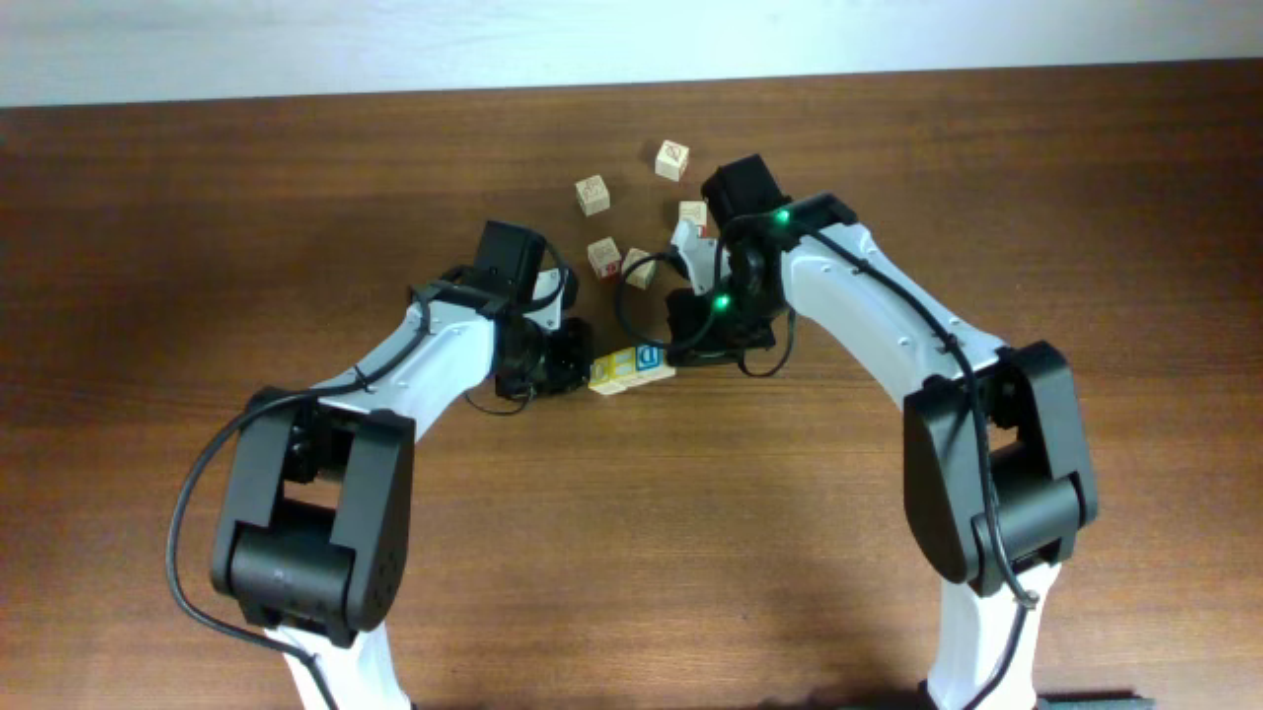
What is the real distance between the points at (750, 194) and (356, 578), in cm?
43.3
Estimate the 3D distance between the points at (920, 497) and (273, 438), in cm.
37.4
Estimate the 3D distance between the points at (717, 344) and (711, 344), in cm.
0.7
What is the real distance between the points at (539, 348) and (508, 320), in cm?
11.4
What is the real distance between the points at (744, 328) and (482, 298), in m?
0.23
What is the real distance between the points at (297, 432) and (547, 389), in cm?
34.3
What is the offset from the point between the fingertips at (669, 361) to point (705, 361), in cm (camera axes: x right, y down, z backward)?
2.9, -0.1, 8.6
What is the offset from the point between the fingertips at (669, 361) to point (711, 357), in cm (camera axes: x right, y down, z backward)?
3.3, -0.4, 9.2
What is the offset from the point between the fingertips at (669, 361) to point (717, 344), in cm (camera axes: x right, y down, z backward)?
3.9, -1.7, 9.4
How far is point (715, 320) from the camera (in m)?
0.80
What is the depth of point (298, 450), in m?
0.53
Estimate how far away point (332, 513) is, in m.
0.52
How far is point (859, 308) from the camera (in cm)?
58.2
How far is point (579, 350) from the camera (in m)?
0.84
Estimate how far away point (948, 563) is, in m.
0.54
